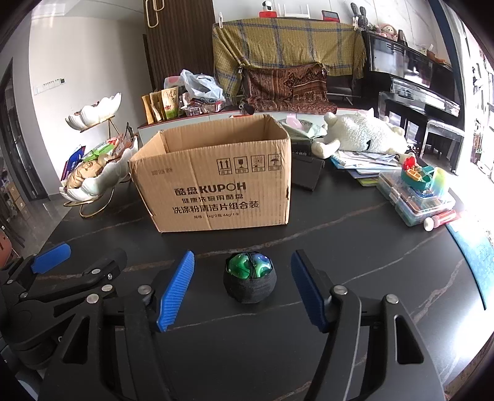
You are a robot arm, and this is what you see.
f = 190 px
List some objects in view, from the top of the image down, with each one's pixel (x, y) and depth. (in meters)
- white plastic bag: [204, 88], 1.279 m
- white plush toy: [360, 131], 0.390 m
- stack of papers: [366, 167], 0.380 m
- brown cardboard box: [233, 173], 0.247 m
- black and green ball: [249, 277], 0.186 m

